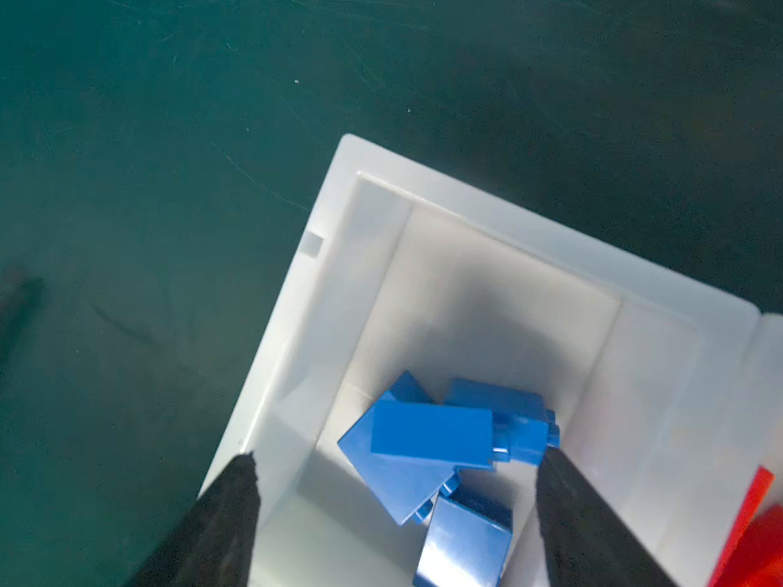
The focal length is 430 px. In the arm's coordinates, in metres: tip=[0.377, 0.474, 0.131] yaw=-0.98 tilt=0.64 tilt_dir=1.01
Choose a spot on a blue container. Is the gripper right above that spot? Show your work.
Blue container: pixel (434, 246)
Where the gripper would land: (448, 376)
Gap right in the image ~ -0.007 m
Gap up in the image ~ 0.055 m
Image right, in the arm's axes = (cos(yaw), sin(yaw)) = (cos(-0.98), sin(-0.98)) = (0.557, -0.830)
Image up, in the arm's axes = (-sin(yaw), cos(yaw)) = (0.830, 0.557)
Move = gap right * image right + gap up * image up = -0.007 * (0.557, -0.830) + 0.055 * (0.830, 0.557) = (0.042, 0.036) m
Goal = tip + move = (0.377, 0.474) + (0.042, 0.036) = (0.419, 0.510) m
Length of the move = sqrt(0.042**2 + 0.036**2) = 0.055 m
Lined up (within 0.02 m)? 0.055 >= 0.02, so no
